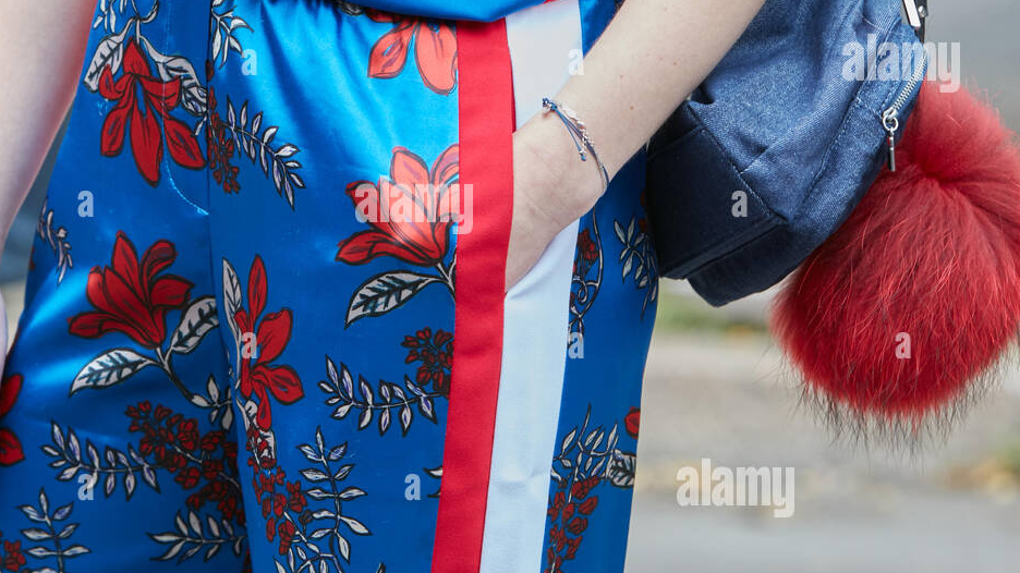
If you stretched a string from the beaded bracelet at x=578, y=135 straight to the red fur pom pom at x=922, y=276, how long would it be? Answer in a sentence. The distance separating the beaded bracelet at x=578, y=135 and the red fur pom pom at x=922, y=276 is roughly 0.9 feet.
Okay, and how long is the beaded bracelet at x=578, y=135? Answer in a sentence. Physically, the beaded bracelet at x=578, y=135 is about 0.2 feet in length.
